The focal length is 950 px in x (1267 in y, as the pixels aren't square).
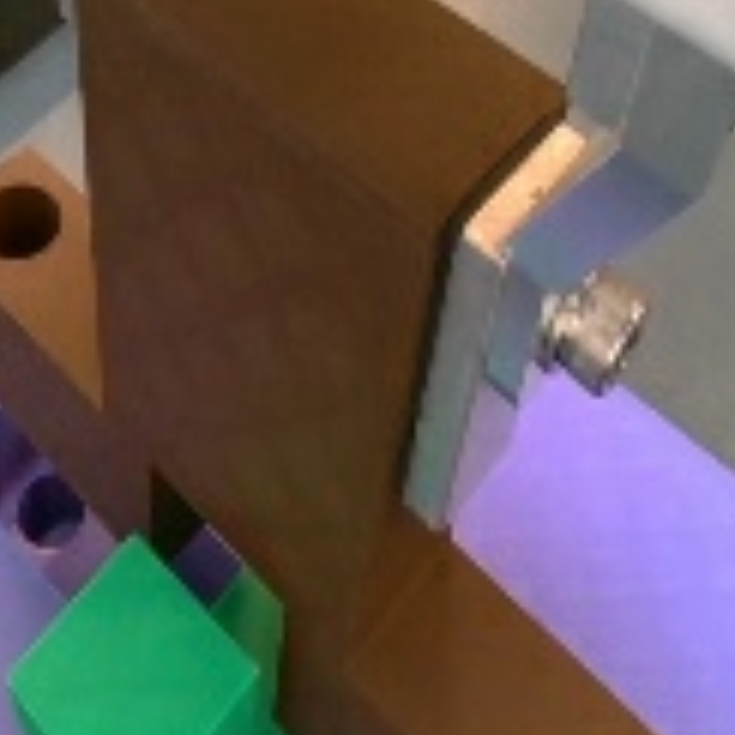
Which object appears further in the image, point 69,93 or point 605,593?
point 69,93

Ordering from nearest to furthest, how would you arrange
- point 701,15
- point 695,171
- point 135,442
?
point 701,15, point 695,171, point 135,442

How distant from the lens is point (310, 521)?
0.148 metres

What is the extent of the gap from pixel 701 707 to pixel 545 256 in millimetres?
142

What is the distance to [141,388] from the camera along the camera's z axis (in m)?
0.168

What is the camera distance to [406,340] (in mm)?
119

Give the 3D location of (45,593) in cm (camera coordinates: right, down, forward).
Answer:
(-7.7, 4.0, 21.5)

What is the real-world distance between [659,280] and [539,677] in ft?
0.707

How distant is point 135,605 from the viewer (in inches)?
6.19

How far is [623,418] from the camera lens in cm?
25.8

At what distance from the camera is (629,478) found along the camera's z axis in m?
0.249

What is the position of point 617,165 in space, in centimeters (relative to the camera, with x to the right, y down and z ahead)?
(2.5, -1.5, 10.2)

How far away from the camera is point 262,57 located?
12.4 centimetres

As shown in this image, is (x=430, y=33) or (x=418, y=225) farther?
(x=430, y=33)

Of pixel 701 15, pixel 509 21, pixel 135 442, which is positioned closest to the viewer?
pixel 701 15

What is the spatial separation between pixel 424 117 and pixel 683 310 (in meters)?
0.253

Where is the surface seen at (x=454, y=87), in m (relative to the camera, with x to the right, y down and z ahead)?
(0.011, -0.026, 0.125)

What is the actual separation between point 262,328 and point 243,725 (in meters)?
0.056

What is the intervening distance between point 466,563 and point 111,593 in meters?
0.064

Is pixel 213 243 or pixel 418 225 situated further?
pixel 213 243

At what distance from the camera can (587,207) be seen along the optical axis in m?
0.105

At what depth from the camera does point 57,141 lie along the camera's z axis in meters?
0.366

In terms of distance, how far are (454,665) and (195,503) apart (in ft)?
0.168
